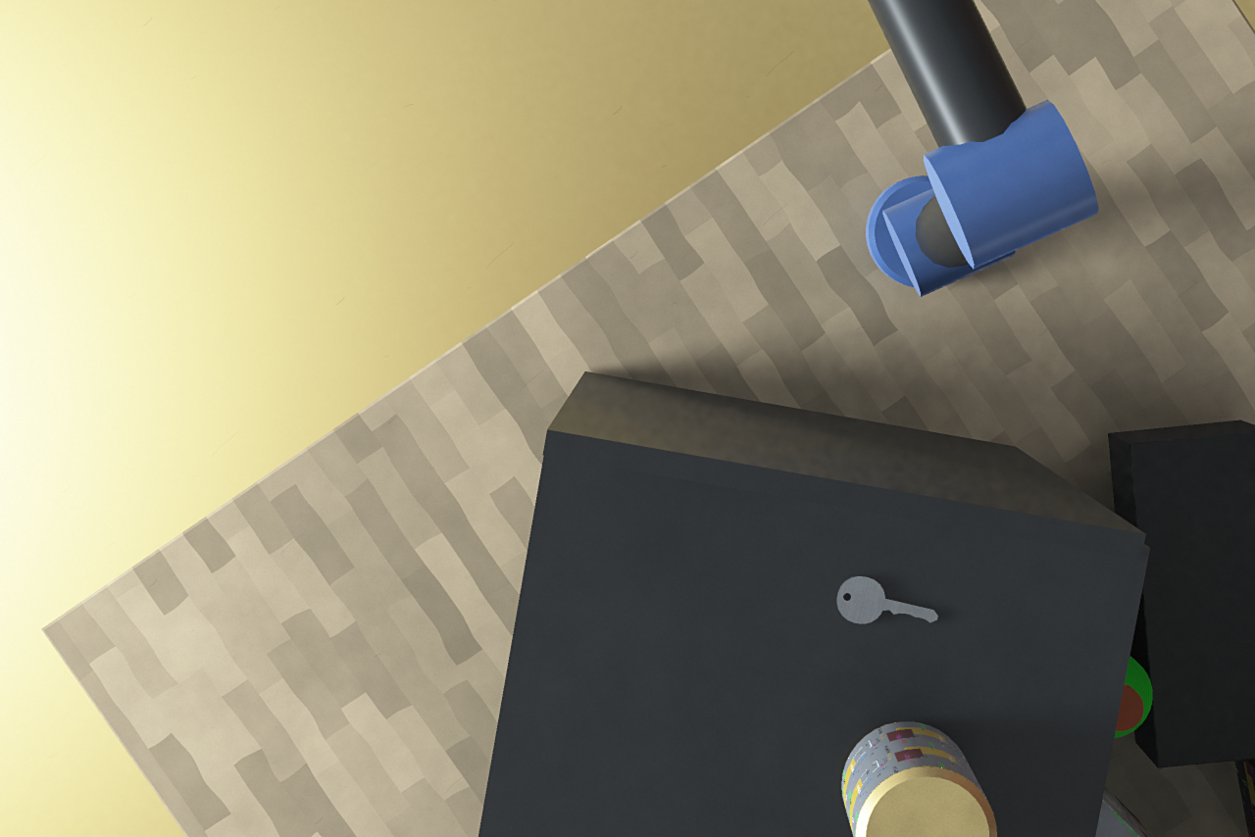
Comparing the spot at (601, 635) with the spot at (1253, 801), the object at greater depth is the spot at (1253, 801).
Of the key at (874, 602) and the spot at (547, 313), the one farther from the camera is the spot at (547, 313).
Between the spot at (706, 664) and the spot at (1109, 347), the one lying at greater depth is the spot at (1109, 347).
